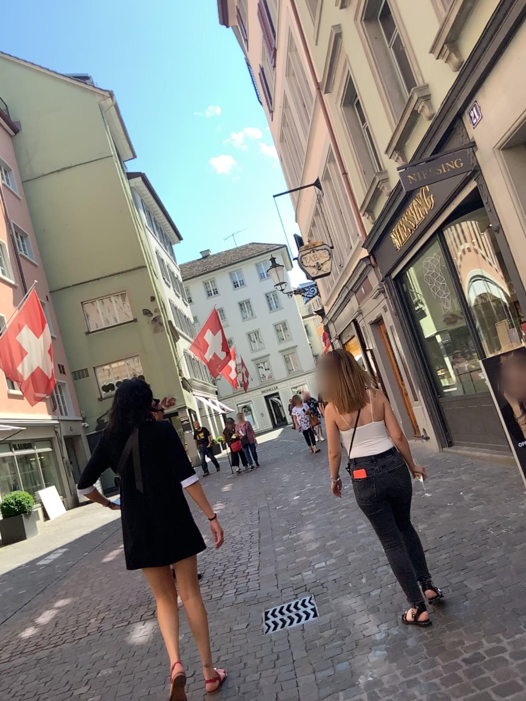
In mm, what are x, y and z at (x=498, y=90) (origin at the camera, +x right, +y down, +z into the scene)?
(1826, -2010, 4555)

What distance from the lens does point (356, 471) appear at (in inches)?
126

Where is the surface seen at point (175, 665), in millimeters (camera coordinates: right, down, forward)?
(-456, 1630, 3008)

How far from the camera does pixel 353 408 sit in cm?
334

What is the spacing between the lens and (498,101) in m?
4.54

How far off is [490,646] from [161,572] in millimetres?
1638

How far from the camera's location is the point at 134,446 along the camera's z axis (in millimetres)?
3123

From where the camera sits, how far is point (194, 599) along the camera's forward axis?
10.3 ft

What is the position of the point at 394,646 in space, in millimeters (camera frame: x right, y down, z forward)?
(665, 1518, 2982)

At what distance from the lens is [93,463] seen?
3135mm

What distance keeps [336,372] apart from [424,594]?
50.8 inches

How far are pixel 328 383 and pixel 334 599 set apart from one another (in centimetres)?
155

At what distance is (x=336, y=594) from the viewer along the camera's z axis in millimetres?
3980

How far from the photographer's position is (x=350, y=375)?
132 inches

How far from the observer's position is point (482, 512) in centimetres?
475
